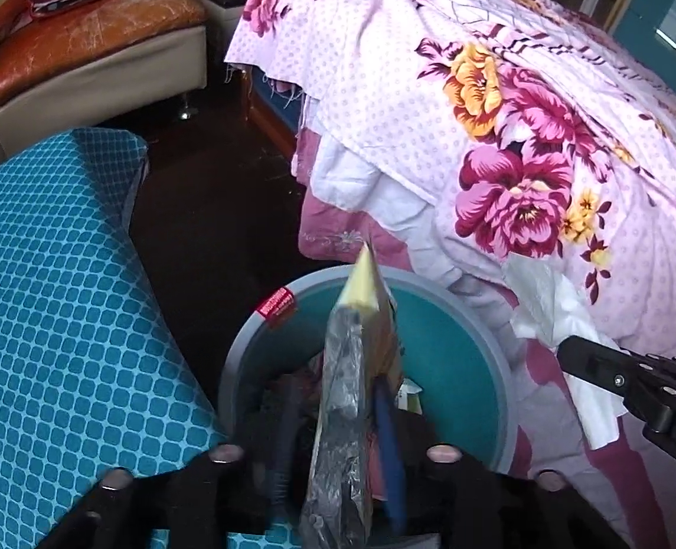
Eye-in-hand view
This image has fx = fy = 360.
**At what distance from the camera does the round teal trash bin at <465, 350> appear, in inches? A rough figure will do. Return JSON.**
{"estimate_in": 12}

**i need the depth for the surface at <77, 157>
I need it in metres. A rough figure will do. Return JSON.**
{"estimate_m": 0.25}

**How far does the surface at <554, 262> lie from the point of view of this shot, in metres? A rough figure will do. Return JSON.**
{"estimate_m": 0.28}

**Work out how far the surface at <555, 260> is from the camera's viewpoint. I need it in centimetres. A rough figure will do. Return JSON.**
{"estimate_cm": 28}

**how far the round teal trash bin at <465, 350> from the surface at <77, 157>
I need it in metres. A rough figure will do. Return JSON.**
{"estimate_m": 0.39}

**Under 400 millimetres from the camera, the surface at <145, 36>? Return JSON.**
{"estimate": false}

